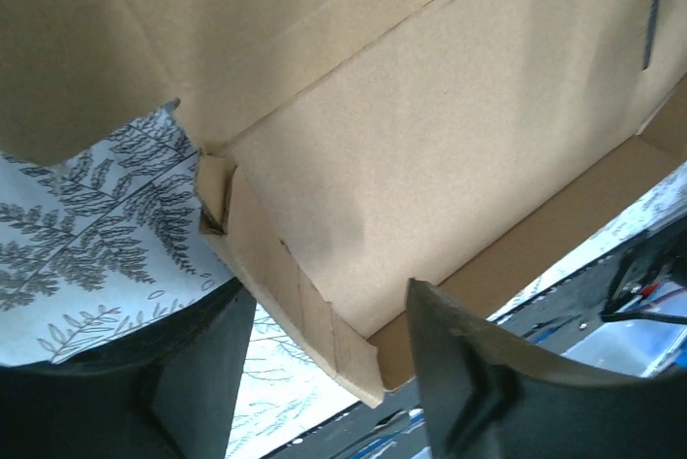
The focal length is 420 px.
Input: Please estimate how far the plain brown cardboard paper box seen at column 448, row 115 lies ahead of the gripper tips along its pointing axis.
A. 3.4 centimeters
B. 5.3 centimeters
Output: B.
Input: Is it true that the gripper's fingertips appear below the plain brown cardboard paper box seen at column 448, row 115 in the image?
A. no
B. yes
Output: B.
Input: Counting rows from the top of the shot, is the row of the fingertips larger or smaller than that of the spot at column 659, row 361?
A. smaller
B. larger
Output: A.
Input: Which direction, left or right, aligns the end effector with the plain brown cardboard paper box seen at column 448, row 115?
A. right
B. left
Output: A.
